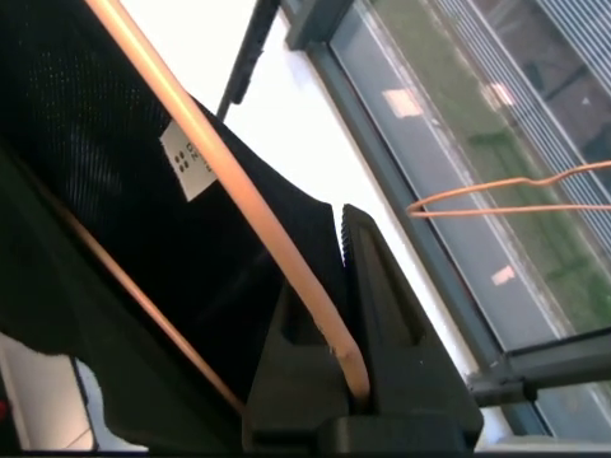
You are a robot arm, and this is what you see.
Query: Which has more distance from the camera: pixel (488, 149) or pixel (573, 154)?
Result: pixel (488, 149)
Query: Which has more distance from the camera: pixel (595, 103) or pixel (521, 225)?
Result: pixel (521, 225)
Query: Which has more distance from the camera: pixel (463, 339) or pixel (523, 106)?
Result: pixel (463, 339)
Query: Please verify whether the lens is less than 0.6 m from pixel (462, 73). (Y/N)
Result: N
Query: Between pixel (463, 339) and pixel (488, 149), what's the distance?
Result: 0.64 m
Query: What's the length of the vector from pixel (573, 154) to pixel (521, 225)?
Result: 0.26 m
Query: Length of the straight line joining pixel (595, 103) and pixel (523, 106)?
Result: 0.18 m
